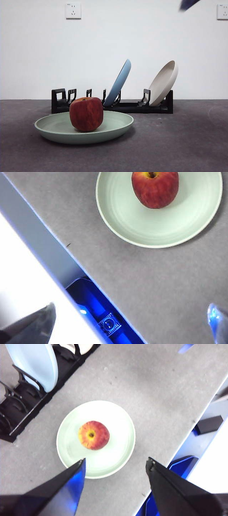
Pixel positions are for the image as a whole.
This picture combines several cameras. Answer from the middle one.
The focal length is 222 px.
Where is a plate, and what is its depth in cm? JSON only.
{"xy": [189, 213], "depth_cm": 36.6}
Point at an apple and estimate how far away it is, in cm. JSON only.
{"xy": [154, 181], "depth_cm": 30.9}
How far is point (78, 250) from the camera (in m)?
0.39
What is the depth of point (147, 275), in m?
0.36
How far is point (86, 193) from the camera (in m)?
0.40
